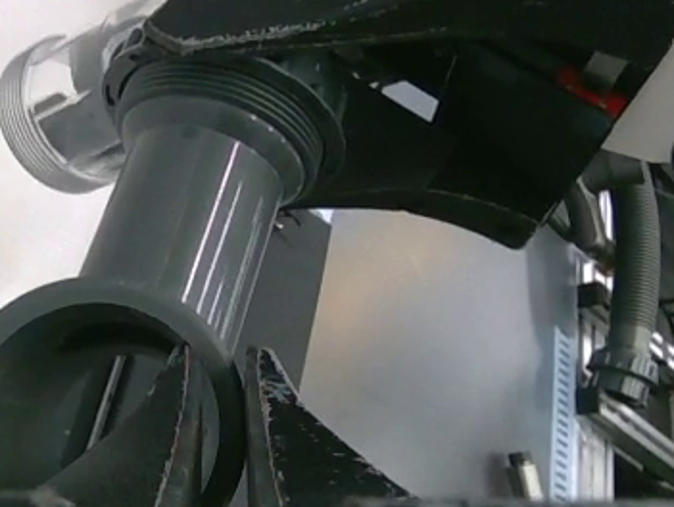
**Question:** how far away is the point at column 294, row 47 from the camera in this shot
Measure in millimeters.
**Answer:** 185 millimeters

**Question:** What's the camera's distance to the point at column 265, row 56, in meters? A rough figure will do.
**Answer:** 0.19 meters

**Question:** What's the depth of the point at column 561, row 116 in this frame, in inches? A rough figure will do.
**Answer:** 9 inches

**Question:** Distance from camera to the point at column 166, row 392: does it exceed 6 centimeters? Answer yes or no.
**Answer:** yes

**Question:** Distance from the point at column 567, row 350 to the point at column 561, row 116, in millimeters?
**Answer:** 642 millimeters

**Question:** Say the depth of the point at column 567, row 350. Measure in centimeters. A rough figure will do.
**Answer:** 83 centimeters

